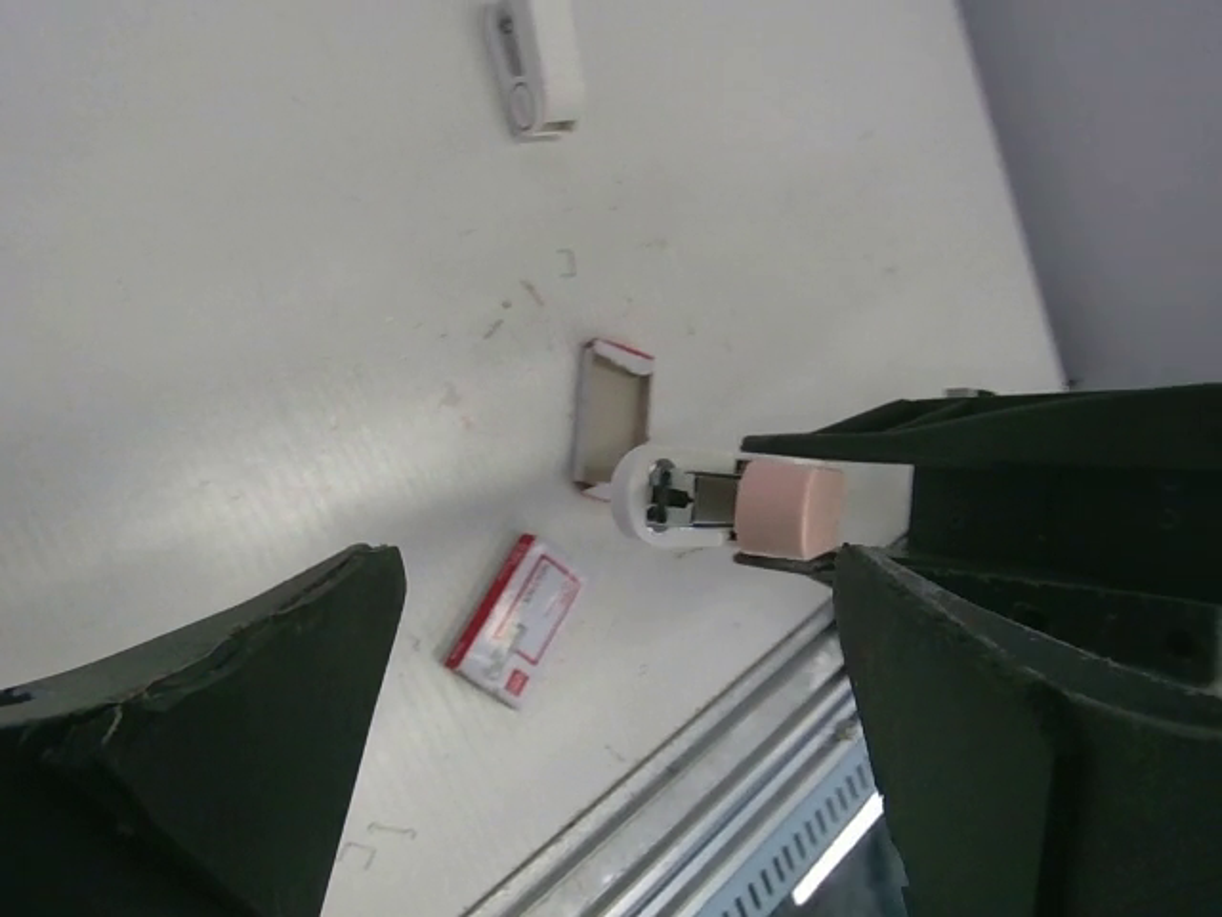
| the red-and-white box at 499,654 estimated length | 0.066 metres |
| the red-and-white box at 499,654_width | 0.036 metres |
| the white plastic bracket at 531,37 camera depth | 0.331 metres |
